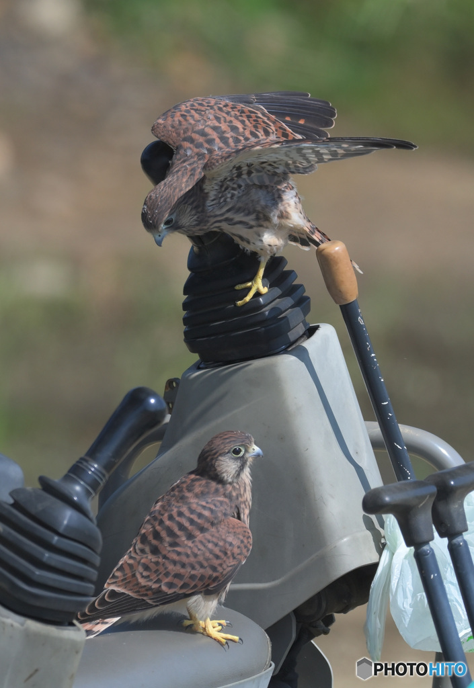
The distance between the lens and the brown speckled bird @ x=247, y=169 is 171 centimetres.
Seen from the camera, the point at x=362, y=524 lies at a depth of 147 centimetres.
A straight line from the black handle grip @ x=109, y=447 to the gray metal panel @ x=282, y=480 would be 32 centimetres long.
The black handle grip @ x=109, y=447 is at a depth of 121 centimetres.
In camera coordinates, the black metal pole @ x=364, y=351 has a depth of 153 centimetres.
